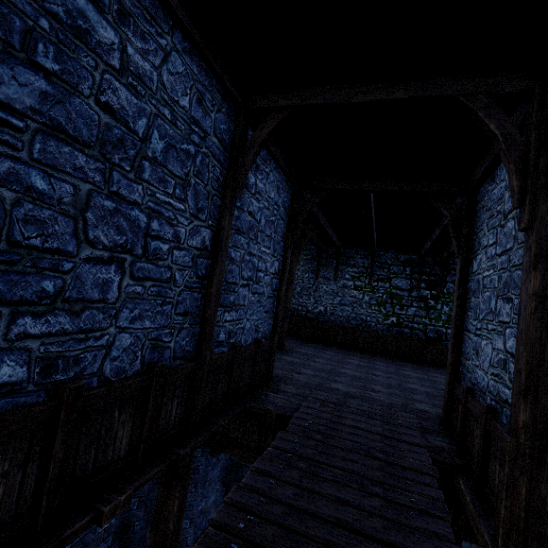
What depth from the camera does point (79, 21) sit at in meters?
2.26

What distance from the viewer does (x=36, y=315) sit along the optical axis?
2.26 meters

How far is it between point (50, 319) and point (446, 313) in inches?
590

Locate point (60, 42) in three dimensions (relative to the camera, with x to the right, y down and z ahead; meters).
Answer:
(-1.53, -1.67, 2.16)

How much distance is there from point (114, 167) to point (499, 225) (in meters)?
5.30

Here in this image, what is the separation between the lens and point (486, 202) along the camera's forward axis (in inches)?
214

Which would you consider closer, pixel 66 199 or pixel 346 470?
pixel 66 199

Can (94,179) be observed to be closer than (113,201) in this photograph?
Yes

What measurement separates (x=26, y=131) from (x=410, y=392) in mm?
9230

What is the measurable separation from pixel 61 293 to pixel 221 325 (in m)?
2.71

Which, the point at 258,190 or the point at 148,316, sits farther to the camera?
the point at 258,190

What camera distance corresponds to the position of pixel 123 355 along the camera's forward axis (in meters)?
3.09

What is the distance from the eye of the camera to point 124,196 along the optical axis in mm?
2842

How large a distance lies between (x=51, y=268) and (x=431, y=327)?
48.7 feet

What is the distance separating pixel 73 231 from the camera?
2434mm

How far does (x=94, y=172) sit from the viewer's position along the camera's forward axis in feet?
8.30

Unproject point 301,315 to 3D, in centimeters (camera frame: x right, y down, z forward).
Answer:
(147, 215, 1599)

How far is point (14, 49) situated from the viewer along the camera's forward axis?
1.92 m

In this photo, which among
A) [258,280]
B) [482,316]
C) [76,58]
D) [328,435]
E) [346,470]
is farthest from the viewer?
[258,280]

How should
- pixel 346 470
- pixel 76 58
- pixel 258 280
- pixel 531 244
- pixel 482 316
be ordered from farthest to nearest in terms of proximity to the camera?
pixel 258 280, pixel 482 316, pixel 346 470, pixel 531 244, pixel 76 58

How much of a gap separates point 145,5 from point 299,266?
13929 millimetres

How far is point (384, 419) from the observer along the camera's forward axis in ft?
17.8

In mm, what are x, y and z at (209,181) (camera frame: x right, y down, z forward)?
(-879, -1255, 4087)
